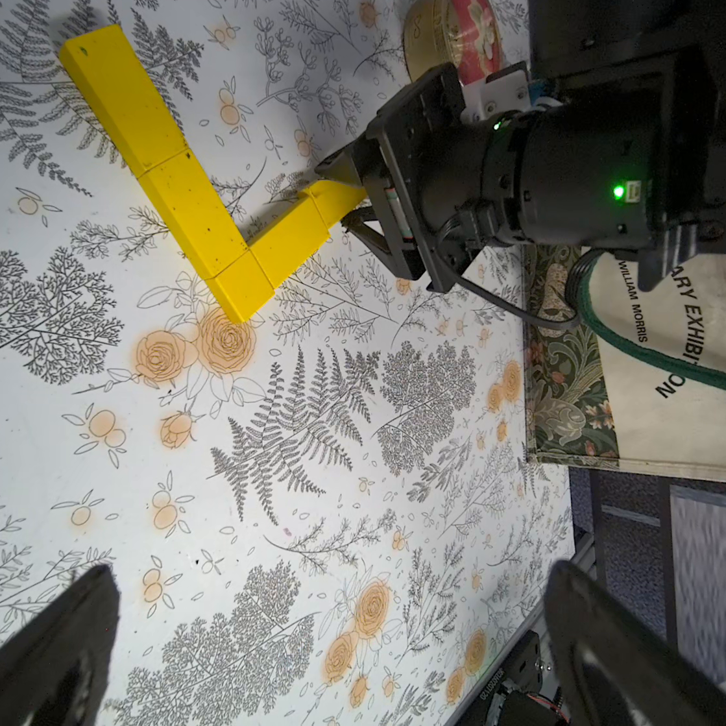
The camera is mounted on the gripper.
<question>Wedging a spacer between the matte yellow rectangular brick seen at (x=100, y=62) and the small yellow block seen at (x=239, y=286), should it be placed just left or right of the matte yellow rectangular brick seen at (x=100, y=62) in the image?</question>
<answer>right</answer>
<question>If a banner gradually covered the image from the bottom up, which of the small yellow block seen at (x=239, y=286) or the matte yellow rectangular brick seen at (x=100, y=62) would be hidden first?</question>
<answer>the small yellow block</answer>
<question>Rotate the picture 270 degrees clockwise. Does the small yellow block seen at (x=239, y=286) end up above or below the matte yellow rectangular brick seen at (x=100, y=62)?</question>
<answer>above</answer>
